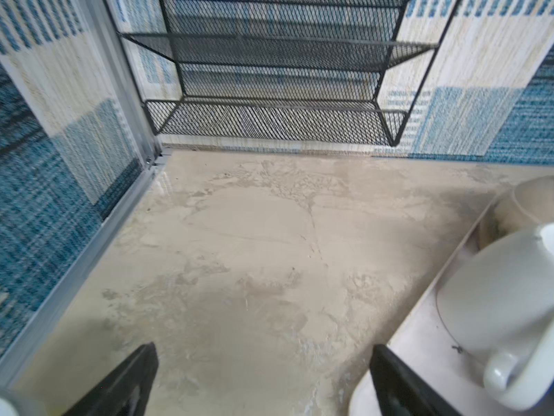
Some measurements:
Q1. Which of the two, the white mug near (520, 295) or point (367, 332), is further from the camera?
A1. point (367, 332)

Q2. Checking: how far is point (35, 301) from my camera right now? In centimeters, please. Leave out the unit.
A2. 24.9

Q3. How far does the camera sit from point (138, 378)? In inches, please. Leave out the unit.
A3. 3.1

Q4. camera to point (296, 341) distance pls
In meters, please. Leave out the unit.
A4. 0.206

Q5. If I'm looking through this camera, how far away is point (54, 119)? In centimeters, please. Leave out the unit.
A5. 29.1

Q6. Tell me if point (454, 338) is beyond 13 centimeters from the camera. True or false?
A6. true

